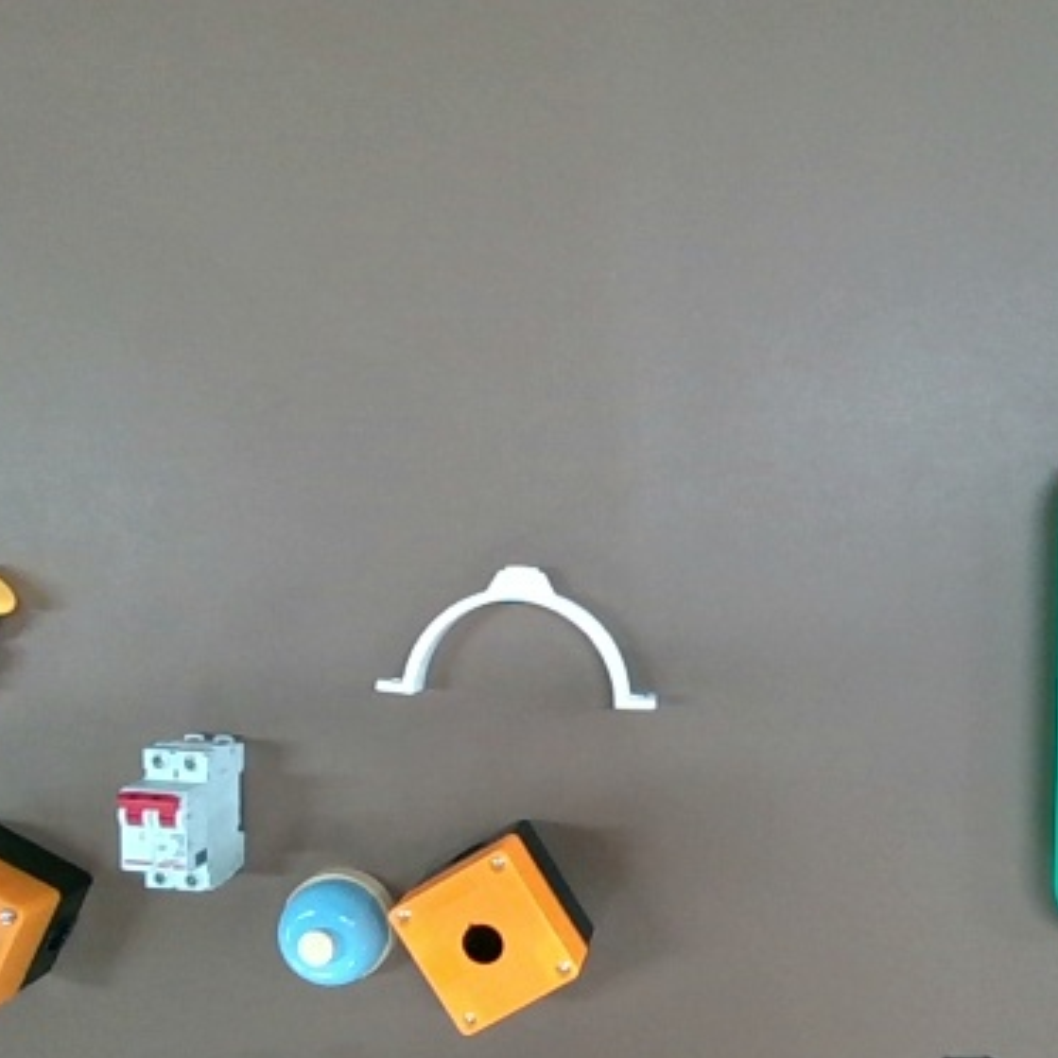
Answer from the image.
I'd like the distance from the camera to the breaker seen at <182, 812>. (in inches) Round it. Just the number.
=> 22
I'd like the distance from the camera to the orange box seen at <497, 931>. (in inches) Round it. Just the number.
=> 22
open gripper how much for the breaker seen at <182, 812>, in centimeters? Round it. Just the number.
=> 6
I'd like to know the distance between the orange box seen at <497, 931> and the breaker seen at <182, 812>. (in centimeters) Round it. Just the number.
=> 17
